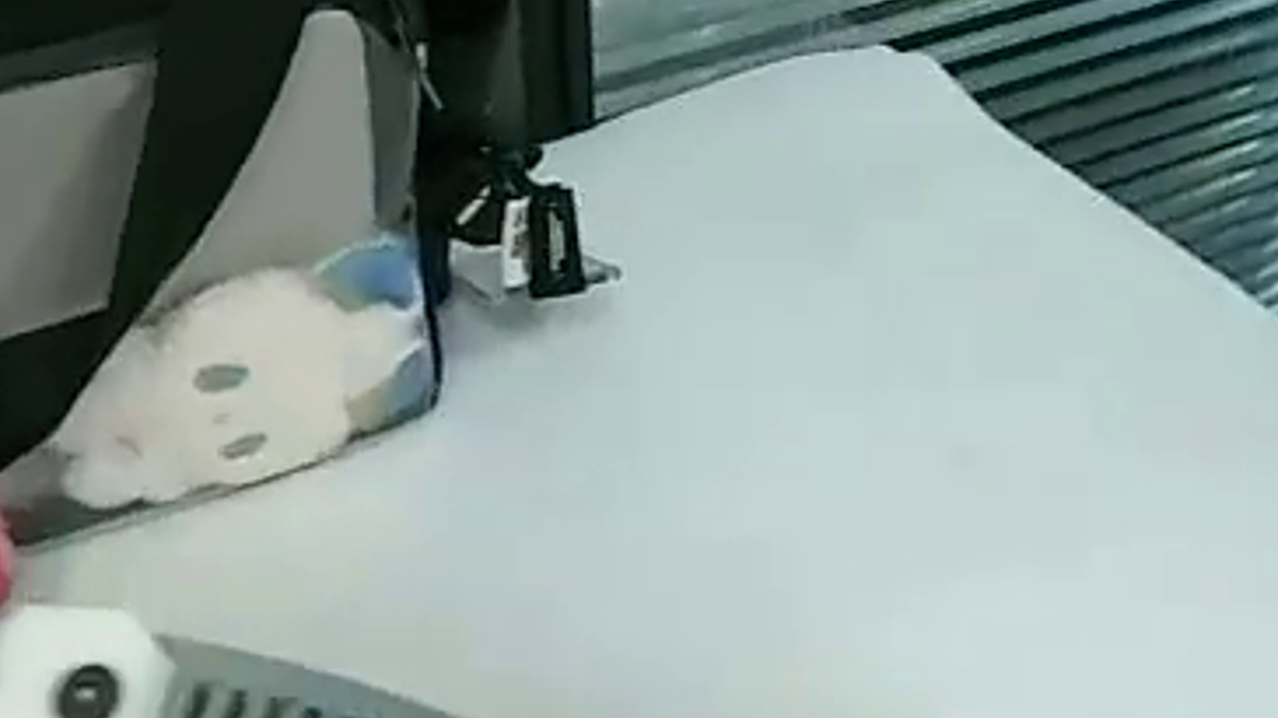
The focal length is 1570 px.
Who's farther from the camera here, the white plush toy or the grey bag?
Answer:
white plush toy
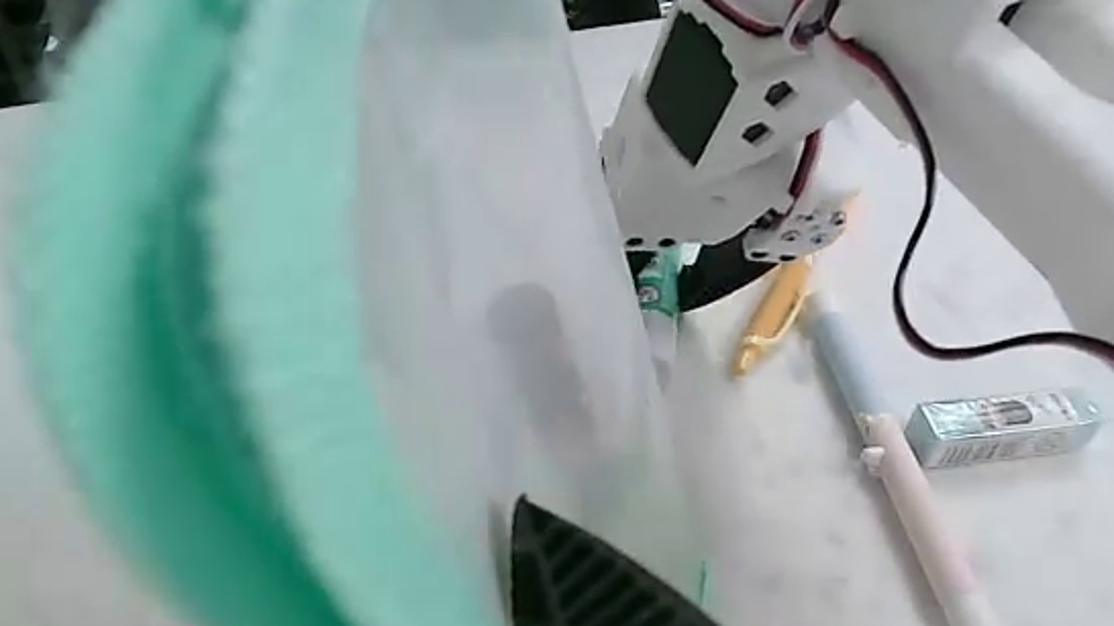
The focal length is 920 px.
Who's farther from the camera here, the yellow pen or the small green box?
Answer:
yellow pen
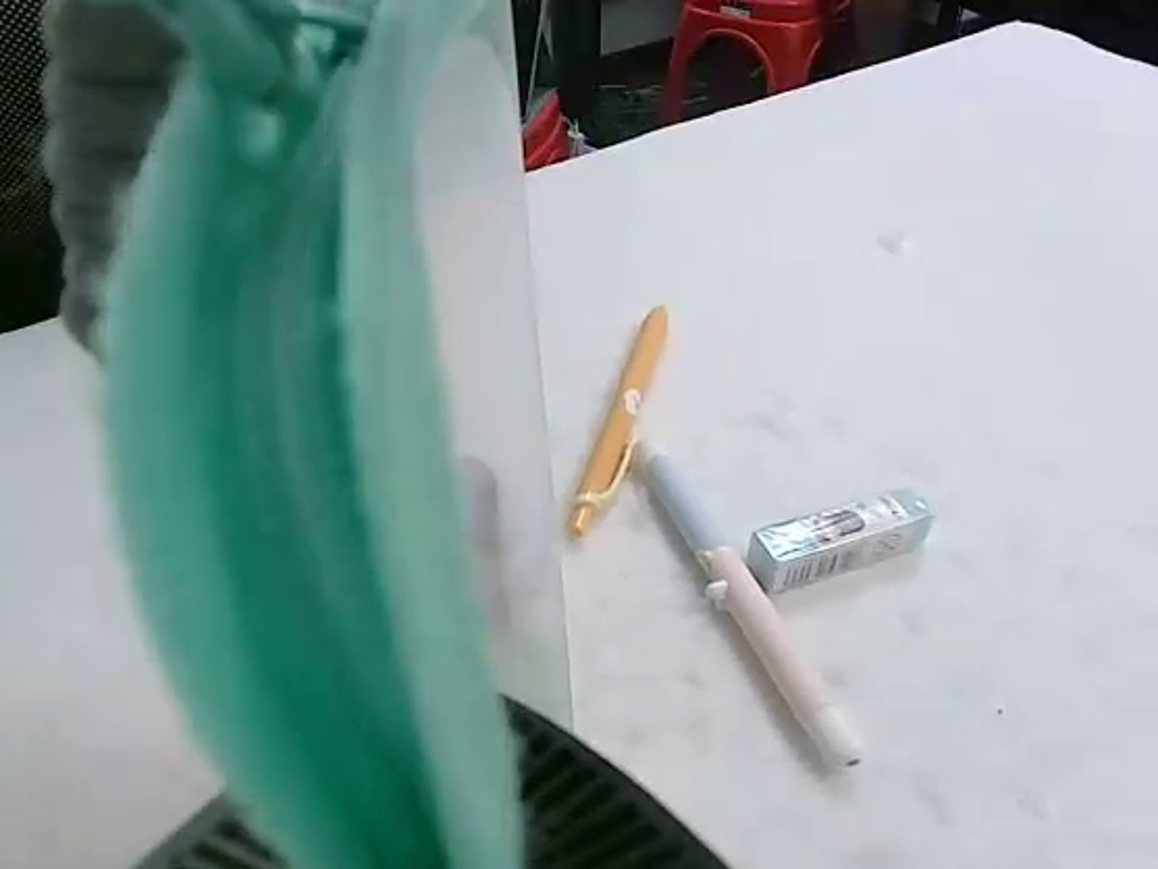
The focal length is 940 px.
Who's farther from the camera here, the pale blue-and-pink pen @ 753,618 or the orange pen @ 622,416?
Answer:
orange pen
